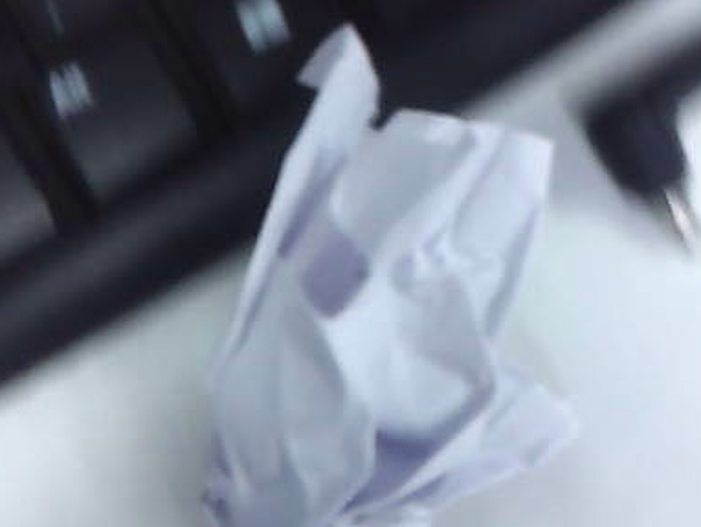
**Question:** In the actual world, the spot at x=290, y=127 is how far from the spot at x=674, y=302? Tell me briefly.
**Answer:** 6 cm

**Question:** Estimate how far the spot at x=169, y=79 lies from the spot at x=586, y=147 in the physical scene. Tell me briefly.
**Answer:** 6 cm

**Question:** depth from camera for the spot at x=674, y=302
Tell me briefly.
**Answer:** The depth is 13 cm.

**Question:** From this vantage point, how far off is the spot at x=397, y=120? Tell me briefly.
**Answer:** The camera is 11 cm from the spot at x=397, y=120.

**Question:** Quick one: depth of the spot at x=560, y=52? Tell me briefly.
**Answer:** About 11 cm from the camera.

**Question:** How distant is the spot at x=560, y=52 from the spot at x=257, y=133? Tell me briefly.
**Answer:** Around 4 cm.

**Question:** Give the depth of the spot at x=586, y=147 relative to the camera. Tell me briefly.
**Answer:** I'd estimate 13 cm.

